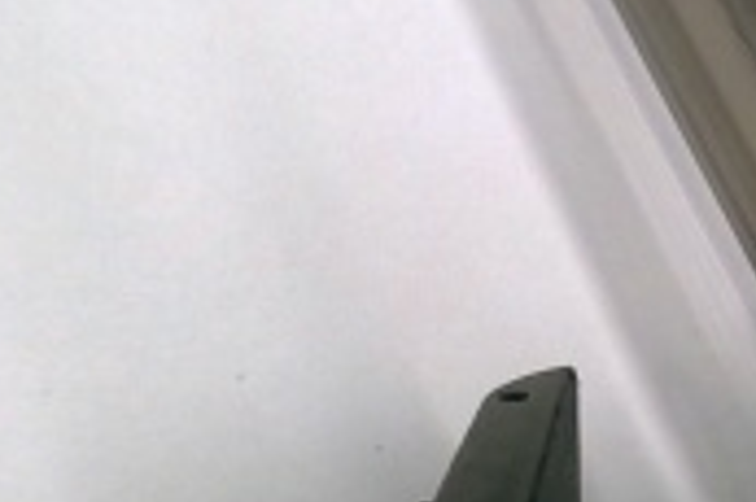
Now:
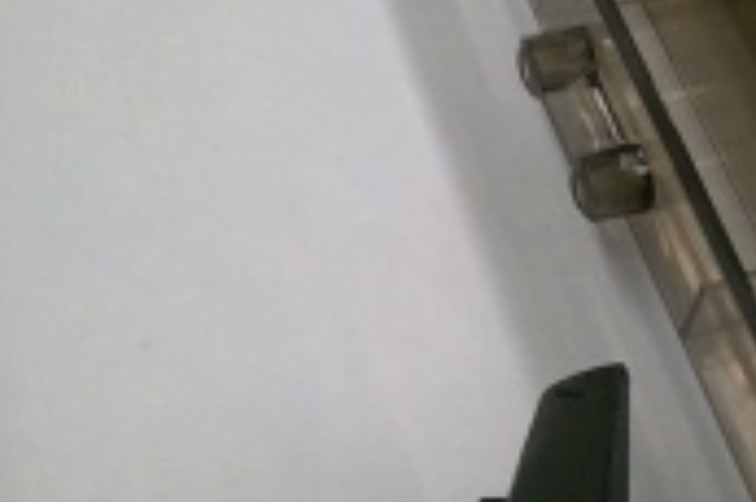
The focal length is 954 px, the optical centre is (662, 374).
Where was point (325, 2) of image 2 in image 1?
[482, 213]
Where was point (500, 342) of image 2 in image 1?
out of view
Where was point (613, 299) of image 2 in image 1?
out of view
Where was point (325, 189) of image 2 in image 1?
out of view
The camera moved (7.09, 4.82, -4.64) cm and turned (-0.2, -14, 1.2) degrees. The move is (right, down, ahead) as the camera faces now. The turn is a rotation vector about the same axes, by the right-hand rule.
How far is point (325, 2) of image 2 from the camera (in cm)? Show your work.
Match in image 1: (482, 213)
Lens distortion: small
Without the rotation = (482, 213) rotated by (0.2, 14, -1.2) degrees = (714, 213)
Shift in x = 714 − 325 = 389 px
Pixels from centre = 714 − 662 = 52 px
Depth = (focal length × move right − pixels from centre × move ahead) ÷ shift = (954 × 7.09 − 52 × (-4.64)) ÷ 389 = (6763.86 − (-241.28)) ÷ 389 = 7005.14 ÷ 389 = 18.0 cm
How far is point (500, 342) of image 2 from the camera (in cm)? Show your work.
Match in image 1: out of view, so can't triangulate
Depth ≈ 15.8 cm
